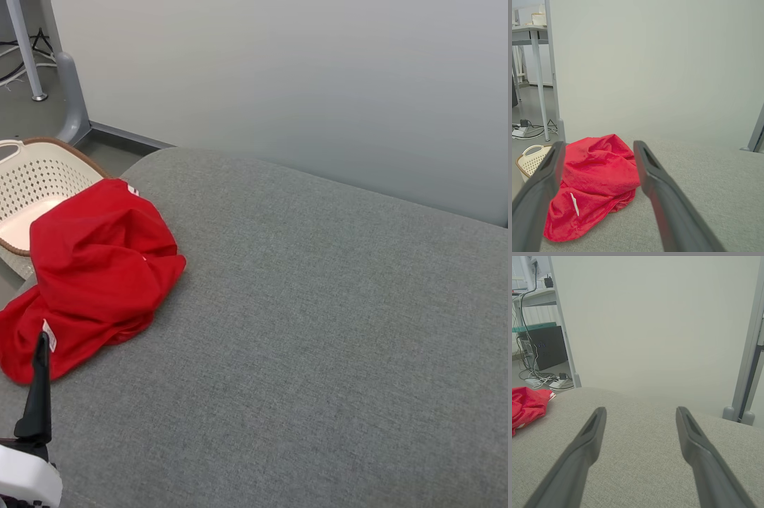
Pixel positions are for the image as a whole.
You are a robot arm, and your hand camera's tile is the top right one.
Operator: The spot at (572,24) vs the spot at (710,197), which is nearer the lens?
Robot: spot at (710,197)
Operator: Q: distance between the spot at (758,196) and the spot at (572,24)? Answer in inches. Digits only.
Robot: 36.2
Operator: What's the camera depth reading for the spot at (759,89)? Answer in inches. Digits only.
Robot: 29.8
